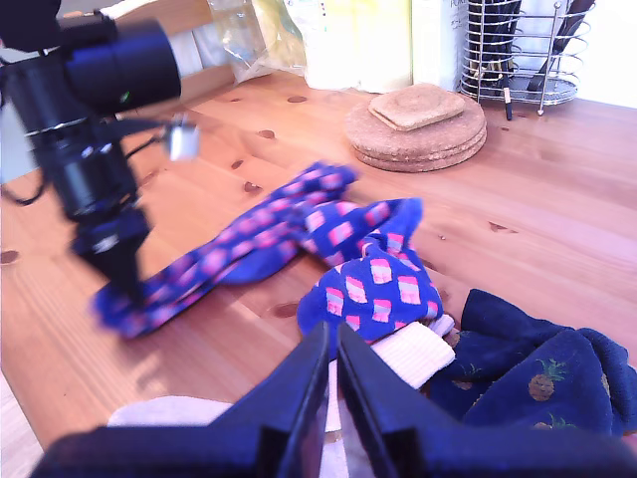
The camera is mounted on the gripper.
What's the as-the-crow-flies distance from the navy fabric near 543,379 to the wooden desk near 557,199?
approx. 26.5cm
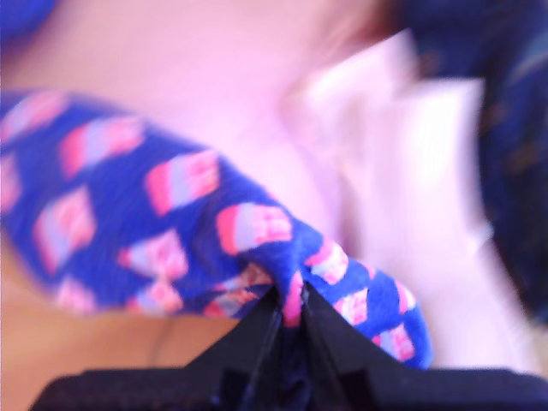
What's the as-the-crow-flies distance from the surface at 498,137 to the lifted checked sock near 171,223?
approx. 21.5cm
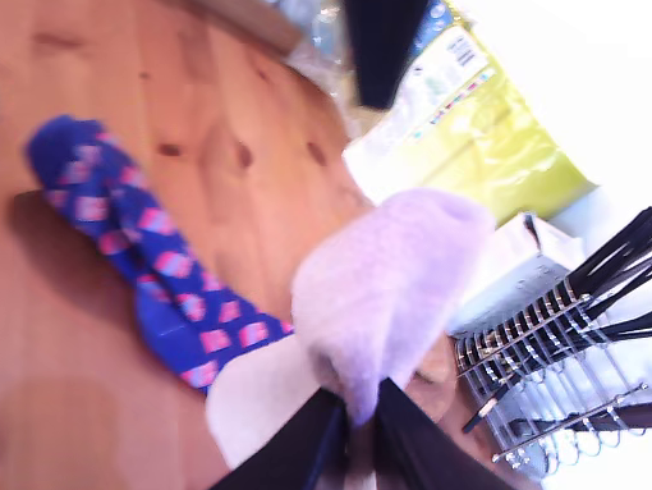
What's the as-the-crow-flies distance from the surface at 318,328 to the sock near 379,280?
approx. 1.7cm
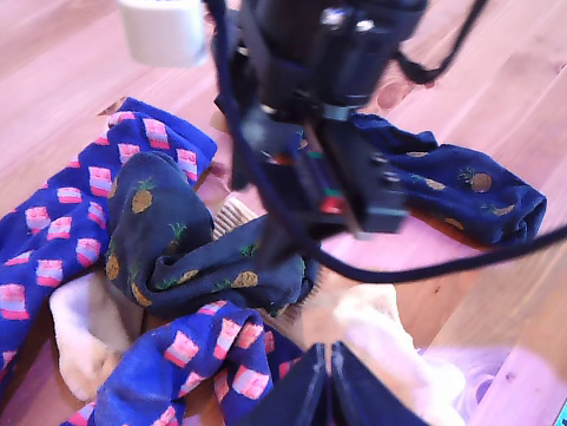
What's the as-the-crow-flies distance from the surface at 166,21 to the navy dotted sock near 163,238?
approx. 14.2cm
